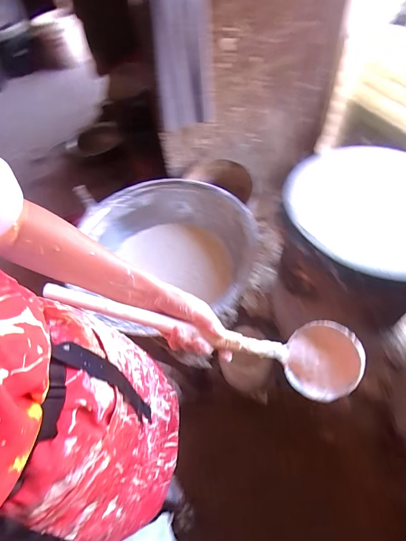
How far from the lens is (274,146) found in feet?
5.23

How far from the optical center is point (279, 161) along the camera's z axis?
1.64 metres

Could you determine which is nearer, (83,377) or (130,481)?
(83,377)

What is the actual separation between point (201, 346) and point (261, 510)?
1.05 m

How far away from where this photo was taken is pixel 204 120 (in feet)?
4.32

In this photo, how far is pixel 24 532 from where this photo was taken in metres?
0.34

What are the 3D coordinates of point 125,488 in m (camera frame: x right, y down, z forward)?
(-0.128, 0.355, 0.528)

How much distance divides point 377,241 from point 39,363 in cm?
92.6

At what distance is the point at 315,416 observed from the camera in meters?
1.18

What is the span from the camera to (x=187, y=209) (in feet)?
3.57

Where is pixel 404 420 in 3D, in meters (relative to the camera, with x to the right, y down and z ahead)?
(0.505, 0.376, 0.832)

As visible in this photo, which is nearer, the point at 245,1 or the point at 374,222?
the point at 374,222

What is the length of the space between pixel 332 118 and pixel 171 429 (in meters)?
1.81

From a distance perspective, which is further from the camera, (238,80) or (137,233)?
(238,80)

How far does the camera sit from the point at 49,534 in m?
0.39

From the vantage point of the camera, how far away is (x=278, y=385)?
3.565 ft

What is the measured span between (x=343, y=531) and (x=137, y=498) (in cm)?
83.1

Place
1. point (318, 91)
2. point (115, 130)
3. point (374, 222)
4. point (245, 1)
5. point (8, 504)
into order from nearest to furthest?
1. point (8, 504)
2. point (374, 222)
3. point (245, 1)
4. point (318, 91)
5. point (115, 130)

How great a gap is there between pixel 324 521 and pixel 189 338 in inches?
41.50

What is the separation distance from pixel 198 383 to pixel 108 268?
2.784 ft

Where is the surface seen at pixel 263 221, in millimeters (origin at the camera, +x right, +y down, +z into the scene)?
(313, -253, 1679)

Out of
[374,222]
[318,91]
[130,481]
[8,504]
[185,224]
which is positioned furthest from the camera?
[318,91]

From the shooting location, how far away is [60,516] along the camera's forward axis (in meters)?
0.39
